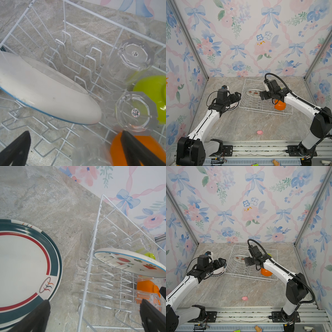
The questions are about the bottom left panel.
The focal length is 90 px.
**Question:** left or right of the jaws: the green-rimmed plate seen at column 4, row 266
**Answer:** left

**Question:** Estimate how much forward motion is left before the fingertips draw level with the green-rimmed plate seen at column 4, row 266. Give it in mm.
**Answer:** approximately 95 millimetres

